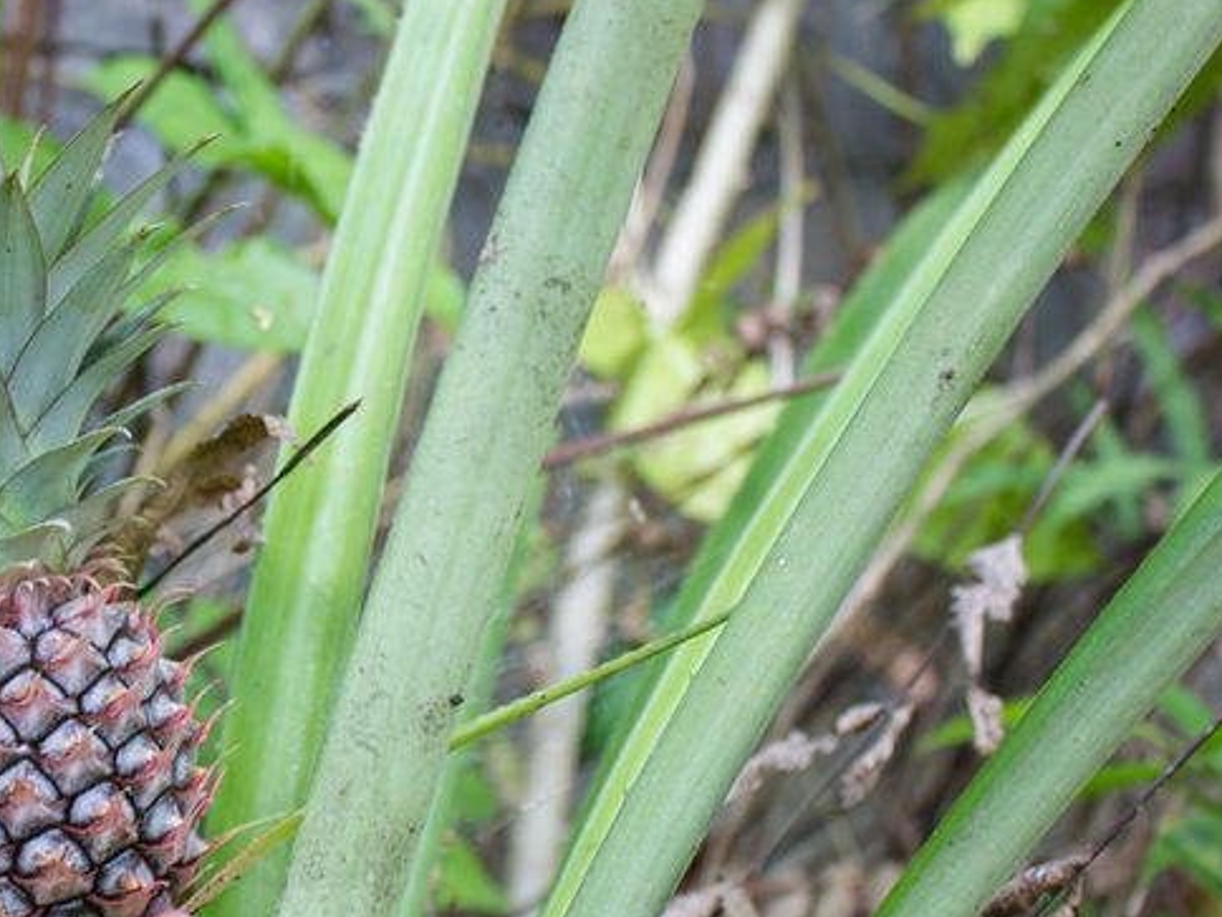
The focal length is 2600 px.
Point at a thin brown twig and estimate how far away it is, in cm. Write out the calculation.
Position in the image: (677, 423)
Edge pixels: (541, 461), (839, 375)
Apparent size = √((839 - 541)² + (461 - 375)²) = 310 px
Actual size ≈ 11.0 cm
Distance = focal length × actual size / apparent size = 2600 × 11.0 / 310 = 92.3 cm
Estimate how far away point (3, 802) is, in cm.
63.1
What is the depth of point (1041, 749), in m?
0.615
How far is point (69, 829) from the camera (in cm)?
63.2
